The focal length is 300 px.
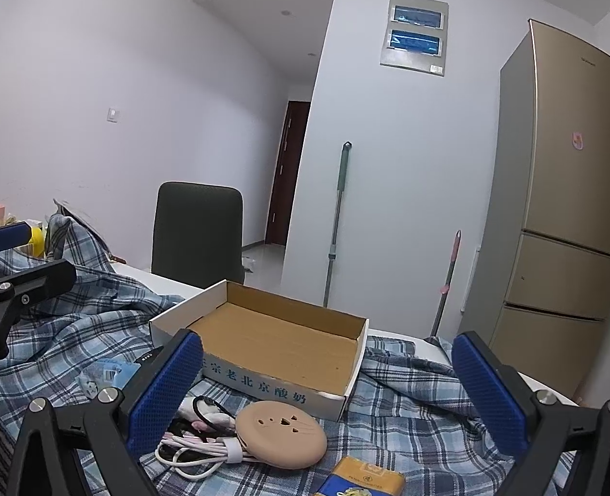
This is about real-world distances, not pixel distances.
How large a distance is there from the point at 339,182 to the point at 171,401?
1.386 meters

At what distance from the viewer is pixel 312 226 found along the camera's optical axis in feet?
4.901

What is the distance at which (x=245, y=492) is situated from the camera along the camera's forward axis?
0.166m

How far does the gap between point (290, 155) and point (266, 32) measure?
1.964m

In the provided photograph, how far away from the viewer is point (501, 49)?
1044 mm

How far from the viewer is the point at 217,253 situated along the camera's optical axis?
1.185 m

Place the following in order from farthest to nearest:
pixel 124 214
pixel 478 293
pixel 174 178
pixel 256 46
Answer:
pixel 256 46
pixel 174 178
pixel 124 214
pixel 478 293

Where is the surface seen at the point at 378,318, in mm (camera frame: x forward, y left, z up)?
(1458, -373, -362)

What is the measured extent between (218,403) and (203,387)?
42 mm

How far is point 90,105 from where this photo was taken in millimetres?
1299

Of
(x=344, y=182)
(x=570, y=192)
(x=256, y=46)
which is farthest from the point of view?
(x=256, y=46)

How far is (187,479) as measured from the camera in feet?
0.539

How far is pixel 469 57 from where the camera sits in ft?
3.662

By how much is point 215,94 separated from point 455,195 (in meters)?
2.361

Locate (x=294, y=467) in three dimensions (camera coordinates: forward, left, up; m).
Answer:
(0.187, 0.011, -0.172)

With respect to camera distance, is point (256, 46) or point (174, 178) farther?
point (256, 46)

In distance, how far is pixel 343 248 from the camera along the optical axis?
146.3 centimetres

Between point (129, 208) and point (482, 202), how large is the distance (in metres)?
2.259

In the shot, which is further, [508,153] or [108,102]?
[108,102]

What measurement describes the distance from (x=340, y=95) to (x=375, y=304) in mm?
1078

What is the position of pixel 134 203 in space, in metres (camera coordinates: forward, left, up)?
(1.956, 1.284, 0.329)

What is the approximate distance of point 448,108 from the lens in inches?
47.52
